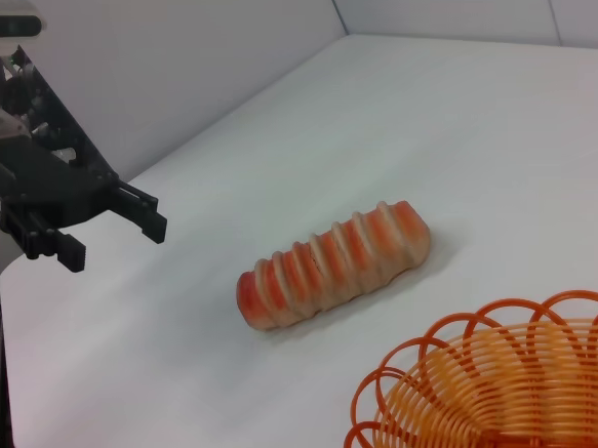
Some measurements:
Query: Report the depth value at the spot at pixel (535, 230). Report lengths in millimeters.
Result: 410
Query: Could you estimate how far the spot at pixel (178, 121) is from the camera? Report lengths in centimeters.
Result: 91.1
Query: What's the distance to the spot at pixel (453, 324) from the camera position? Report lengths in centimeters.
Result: 37.8
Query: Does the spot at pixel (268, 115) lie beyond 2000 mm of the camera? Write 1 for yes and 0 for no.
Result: 0
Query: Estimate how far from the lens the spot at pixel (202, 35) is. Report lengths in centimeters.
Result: 88.1
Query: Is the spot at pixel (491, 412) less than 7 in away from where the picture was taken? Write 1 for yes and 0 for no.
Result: 0
